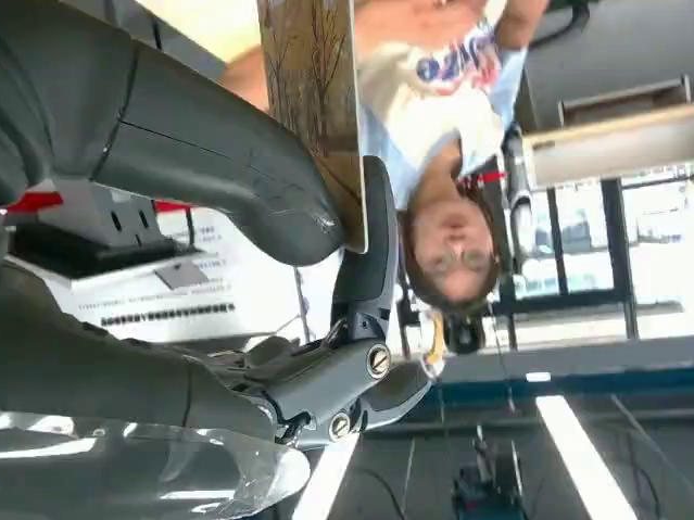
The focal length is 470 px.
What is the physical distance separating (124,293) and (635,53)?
14.262 feet

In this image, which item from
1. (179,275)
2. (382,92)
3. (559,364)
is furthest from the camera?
(559,364)

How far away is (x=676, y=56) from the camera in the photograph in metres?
2.079

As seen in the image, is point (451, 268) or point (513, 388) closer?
point (451, 268)

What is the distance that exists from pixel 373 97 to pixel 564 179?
2.096m

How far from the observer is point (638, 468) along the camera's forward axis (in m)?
3.062

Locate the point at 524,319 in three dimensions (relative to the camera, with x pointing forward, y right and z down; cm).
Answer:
(442.1, 164.1, 55.7)

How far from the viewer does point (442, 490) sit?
10.884 ft

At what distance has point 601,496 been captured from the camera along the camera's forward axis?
94.19 inches

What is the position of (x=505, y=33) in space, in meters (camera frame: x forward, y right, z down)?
(0.856, 0.285, -0.410)

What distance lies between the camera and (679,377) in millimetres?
3773

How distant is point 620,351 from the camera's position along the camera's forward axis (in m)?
3.903

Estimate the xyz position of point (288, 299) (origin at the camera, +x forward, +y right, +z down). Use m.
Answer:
(4.326, -0.545, 0.361)

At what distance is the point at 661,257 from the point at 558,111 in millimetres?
2658

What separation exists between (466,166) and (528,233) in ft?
3.477

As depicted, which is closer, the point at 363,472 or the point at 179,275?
the point at 179,275

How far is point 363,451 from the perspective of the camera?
3.681 m

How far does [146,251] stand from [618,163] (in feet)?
7.903

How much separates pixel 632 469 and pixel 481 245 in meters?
3.051

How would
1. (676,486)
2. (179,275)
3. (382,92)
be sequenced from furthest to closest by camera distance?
(676,486)
(179,275)
(382,92)

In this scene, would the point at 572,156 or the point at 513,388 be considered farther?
the point at 513,388

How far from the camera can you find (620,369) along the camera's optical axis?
3.821m

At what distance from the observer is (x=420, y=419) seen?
3.866 m
